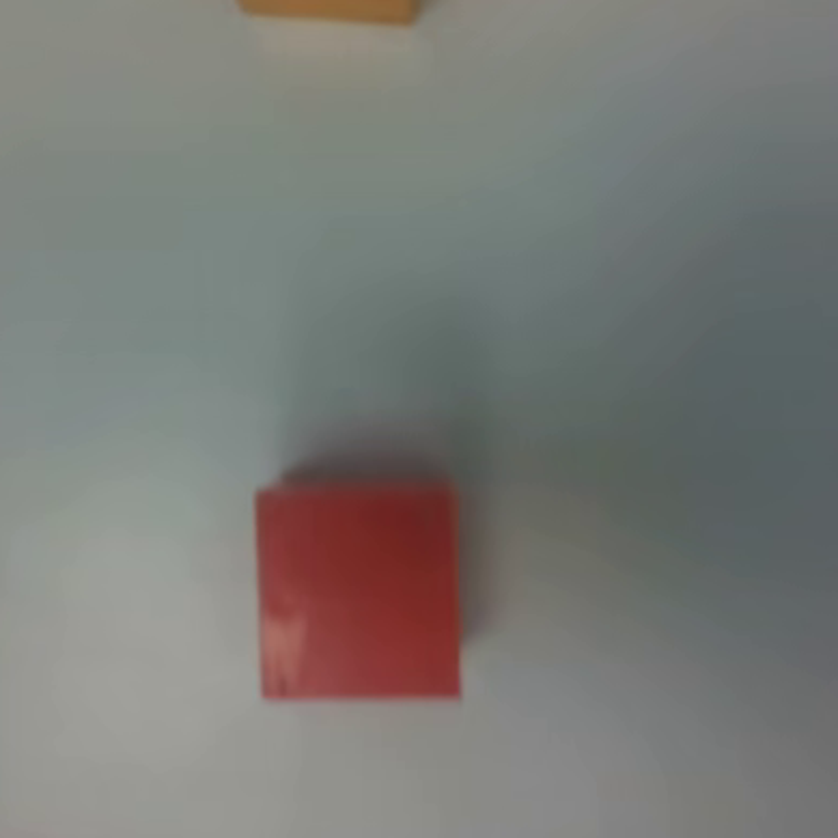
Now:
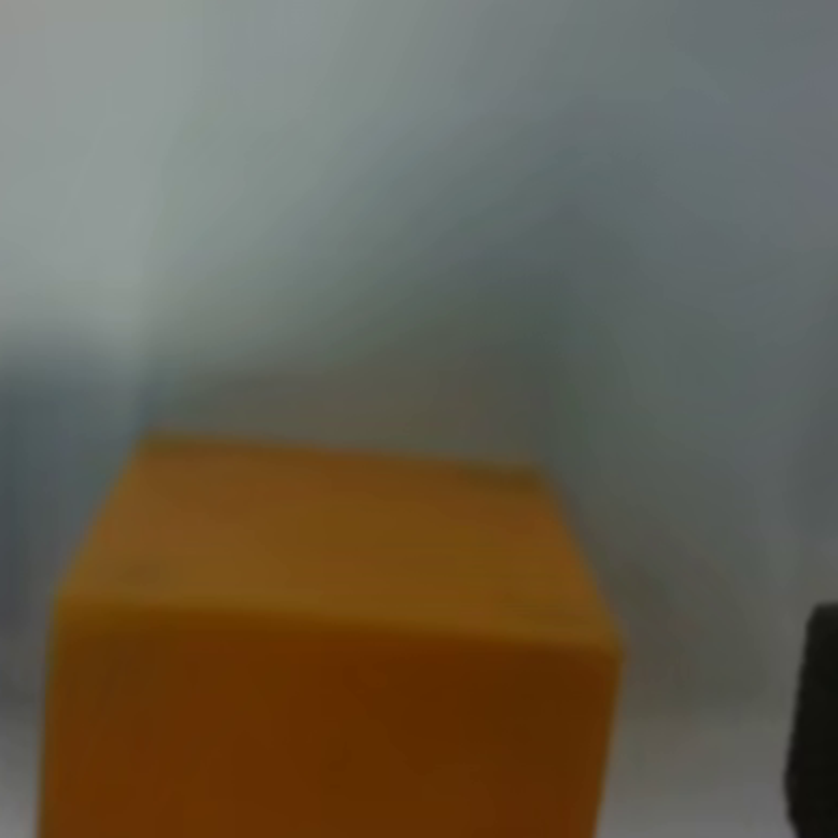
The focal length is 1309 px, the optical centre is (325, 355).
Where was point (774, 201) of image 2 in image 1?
out of view
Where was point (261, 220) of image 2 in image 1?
out of view
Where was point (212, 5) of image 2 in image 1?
out of view
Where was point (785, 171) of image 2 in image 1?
out of view
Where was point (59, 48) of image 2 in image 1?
out of view
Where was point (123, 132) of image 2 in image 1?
out of view
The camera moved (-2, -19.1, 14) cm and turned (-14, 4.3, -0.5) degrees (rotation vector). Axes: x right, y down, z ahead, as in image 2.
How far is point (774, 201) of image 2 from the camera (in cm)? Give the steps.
In image 1: out of view, so can't triangulate
Depth by eye ≈ 12.5 cm
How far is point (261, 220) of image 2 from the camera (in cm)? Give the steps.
In image 1: out of view, so can't triangulate
Depth by eye ≈ 12.5 cm
